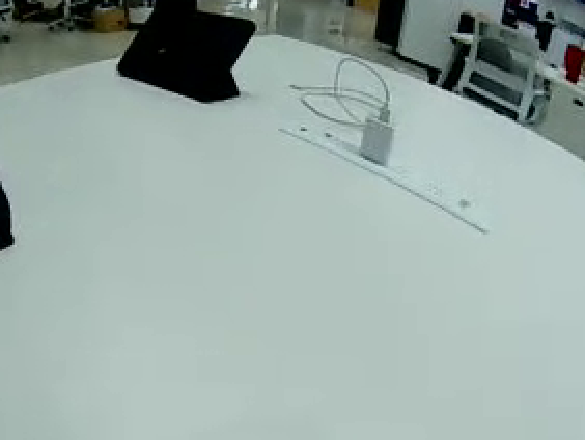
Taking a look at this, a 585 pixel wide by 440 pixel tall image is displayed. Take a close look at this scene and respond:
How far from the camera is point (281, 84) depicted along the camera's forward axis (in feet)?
2.510

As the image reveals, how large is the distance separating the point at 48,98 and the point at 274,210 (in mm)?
430

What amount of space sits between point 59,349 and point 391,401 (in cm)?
21.5

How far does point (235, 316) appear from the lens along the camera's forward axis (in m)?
0.295

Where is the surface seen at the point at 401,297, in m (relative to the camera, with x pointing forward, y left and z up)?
(0.347, -0.090, -0.060)

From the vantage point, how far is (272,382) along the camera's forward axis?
0.257 metres

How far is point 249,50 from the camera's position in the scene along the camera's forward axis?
0.969 metres

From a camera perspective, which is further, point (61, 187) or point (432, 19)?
point (432, 19)

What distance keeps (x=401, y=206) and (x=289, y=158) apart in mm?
140

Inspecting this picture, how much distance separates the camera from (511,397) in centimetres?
28.2

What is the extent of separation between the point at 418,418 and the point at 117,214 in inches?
11.55

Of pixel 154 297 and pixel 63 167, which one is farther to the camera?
pixel 63 167

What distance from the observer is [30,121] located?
51.2 cm

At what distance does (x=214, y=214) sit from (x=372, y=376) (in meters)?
0.201

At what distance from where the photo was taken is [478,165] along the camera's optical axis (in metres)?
0.630

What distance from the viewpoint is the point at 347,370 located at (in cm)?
27.6

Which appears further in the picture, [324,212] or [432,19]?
[432,19]

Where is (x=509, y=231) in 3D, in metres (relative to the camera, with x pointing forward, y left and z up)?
(0.482, -0.263, -0.008)

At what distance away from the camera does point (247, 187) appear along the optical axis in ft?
1.448

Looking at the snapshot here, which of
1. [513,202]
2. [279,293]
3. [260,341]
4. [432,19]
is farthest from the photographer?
[432,19]

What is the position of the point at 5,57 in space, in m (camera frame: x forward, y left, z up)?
(3.376, 2.625, 1.673)

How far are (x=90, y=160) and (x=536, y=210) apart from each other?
57.7 cm

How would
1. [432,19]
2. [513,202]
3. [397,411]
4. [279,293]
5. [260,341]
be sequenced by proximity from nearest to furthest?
[397,411] < [260,341] < [279,293] < [513,202] < [432,19]
